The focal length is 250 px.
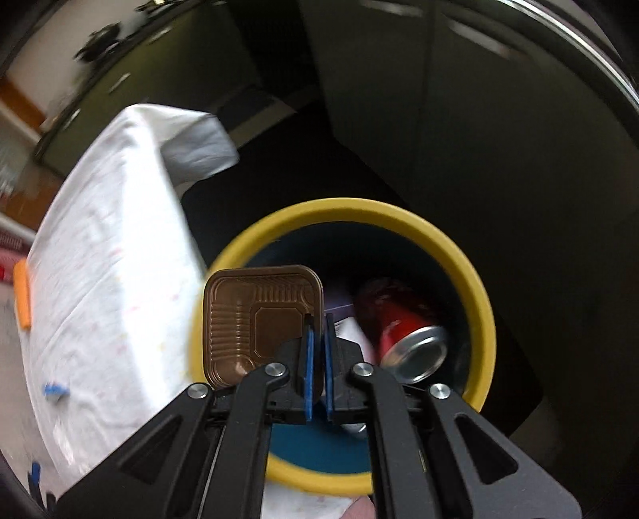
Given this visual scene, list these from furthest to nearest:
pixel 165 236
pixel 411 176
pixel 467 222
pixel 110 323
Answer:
pixel 411 176 → pixel 467 222 → pixel 165 236 → pixel 110 323

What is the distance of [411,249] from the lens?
175 mm

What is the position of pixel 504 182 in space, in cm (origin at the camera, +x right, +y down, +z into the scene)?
(33.7, -14.2, 32.9)

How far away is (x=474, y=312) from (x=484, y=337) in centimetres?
1.9

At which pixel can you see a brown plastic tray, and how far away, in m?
(260, 323), 0.132 m

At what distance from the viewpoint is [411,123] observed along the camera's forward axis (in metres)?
0.455

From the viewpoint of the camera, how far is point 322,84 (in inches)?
24.91

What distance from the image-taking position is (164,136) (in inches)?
10.88

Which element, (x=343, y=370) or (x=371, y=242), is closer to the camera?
(x=343, y=370)

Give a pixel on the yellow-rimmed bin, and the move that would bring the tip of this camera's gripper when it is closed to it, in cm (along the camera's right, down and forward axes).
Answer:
[475,288], offset (10.6, -1.9, 1.1)

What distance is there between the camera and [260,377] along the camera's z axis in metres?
0.070

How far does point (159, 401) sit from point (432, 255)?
22.1 centimetres

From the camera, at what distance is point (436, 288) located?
0.174m

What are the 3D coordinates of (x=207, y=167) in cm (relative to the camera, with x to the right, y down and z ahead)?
(-19.4, -16.7, 38.2)

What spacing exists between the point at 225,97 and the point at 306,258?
1.479m

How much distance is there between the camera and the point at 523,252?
37.9cm

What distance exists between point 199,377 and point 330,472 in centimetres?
12.7

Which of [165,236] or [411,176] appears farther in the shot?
[411,176]

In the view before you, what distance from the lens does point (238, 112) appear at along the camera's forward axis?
1150mm

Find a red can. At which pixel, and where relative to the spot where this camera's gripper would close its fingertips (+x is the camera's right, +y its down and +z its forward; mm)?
[403,331], offset (64, 16, 41)
